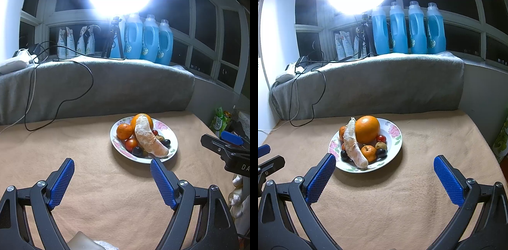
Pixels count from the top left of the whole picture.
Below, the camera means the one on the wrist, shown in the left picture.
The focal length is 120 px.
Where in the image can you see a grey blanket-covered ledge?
(95, 86)

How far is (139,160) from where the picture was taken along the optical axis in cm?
23.8

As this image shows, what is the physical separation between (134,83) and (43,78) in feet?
0.946

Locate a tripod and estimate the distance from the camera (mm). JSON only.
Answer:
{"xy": [113, 38], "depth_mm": 382}

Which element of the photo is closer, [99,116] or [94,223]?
[94,223]

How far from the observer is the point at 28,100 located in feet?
0.866

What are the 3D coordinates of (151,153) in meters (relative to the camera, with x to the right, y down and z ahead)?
(0.061, 0.063, 0.256)

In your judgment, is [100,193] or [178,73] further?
[178,73]

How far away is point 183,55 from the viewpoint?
3.695 ft

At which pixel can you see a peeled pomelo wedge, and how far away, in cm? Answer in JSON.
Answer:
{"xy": [148, 137], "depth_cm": 25.6}

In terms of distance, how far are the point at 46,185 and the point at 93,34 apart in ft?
2.816

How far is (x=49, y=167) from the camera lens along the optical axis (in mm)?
213

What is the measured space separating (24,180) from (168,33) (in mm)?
863

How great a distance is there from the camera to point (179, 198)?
6.3 centimetres

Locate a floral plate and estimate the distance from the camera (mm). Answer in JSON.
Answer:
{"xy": [172, 138], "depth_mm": 307}

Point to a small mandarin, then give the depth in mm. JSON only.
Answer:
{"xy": [124, 131], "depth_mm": 283}

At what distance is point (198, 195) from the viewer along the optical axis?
0.062m

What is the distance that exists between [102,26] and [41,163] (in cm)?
85.8

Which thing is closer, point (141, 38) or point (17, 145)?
point (17, 145)

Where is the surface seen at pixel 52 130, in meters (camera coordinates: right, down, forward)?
(-0.217, 0.017, 0.309)

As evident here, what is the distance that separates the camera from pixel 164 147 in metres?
0.251

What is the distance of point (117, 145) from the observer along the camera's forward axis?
27.1 cm
